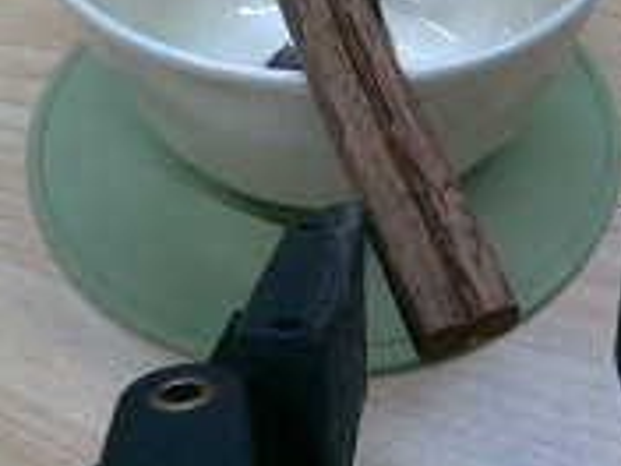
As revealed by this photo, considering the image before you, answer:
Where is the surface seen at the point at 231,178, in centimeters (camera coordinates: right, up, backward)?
(-1.6, 1.2, -16.9)

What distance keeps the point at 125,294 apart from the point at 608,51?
0.525 ft

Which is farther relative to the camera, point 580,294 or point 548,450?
point 580,294

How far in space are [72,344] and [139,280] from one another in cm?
2.0

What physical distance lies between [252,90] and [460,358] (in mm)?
80

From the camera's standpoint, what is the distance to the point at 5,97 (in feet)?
0.77

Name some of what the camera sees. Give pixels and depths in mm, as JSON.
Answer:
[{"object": "green saucer", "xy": [111, 245], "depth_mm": 193}, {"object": "cream bowl", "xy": [199, 86], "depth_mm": 134}]

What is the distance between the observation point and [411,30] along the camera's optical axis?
0.22 metres

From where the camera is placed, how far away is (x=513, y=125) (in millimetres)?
163

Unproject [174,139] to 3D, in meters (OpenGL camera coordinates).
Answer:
(-0.028, 0.020, -0.169)

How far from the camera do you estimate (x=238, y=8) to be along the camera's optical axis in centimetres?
22.2

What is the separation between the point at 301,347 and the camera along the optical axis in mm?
74

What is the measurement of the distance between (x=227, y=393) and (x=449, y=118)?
83 mm

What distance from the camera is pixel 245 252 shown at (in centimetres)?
18.8

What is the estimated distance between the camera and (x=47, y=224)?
199 mm

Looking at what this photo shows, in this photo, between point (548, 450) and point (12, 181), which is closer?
point (548, 450)

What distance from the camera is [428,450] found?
0.16m
